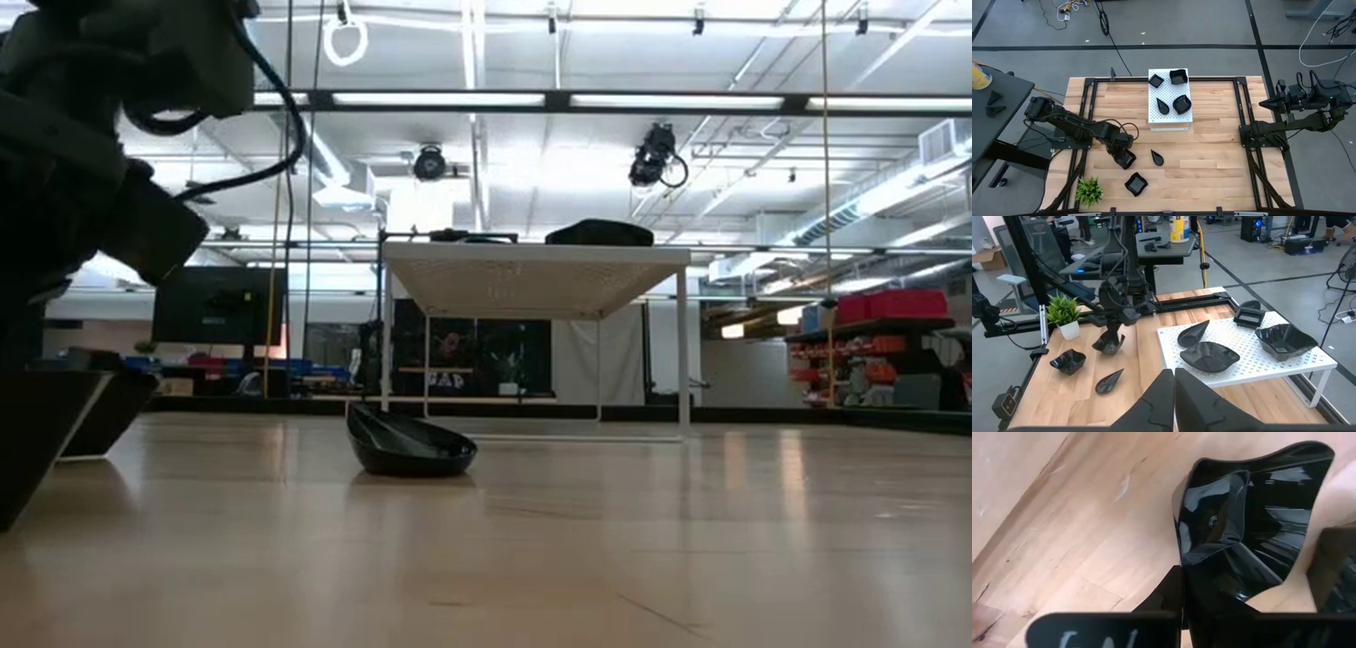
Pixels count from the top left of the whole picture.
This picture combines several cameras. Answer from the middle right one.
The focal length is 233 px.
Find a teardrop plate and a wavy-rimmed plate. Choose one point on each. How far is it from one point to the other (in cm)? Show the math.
Teardrop plate: pixel (1110, 379), depth ≈ 62.8 cm
Wavy-rimmed plate: pixel (1067, 359), depth ≈ 69.2 cm
Gap across the image ≈ 14.7 cm
Depth gap = 69.2 − 62.8 = 6.4 cm
Distance = √(gap across the image² + depth gap²) = √(14.7² + 6.4²) = 16.0 cm
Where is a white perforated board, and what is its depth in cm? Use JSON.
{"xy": [1297, 363], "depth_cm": 44.8}
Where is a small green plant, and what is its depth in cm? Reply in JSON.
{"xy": [1065, 312], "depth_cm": 78.8}
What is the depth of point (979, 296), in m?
0.848
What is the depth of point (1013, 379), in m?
1.940
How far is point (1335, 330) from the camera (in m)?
2.064
